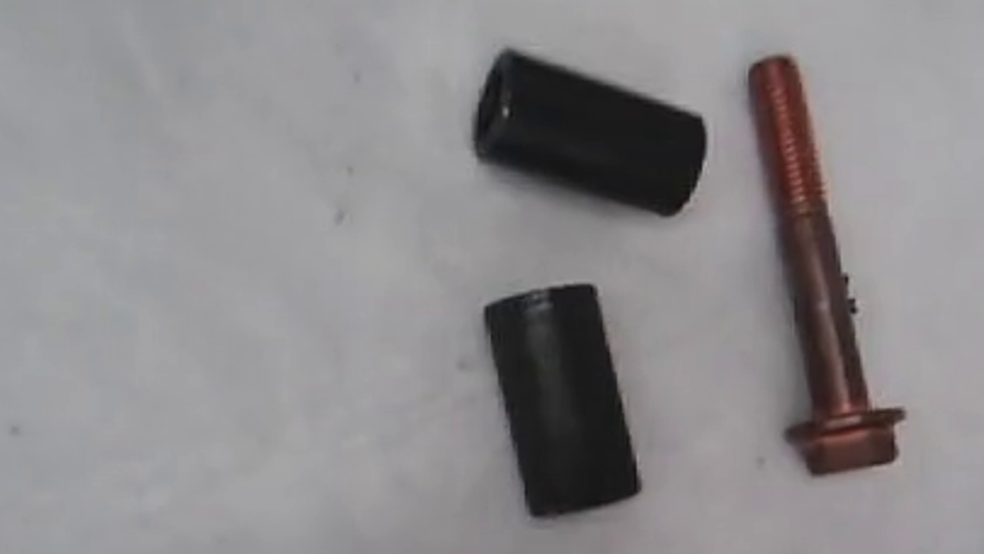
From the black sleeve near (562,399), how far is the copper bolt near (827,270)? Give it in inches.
2.0
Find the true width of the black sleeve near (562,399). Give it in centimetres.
1.7
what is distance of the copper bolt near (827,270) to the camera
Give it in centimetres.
19.4
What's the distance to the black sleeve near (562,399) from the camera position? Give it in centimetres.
17.0
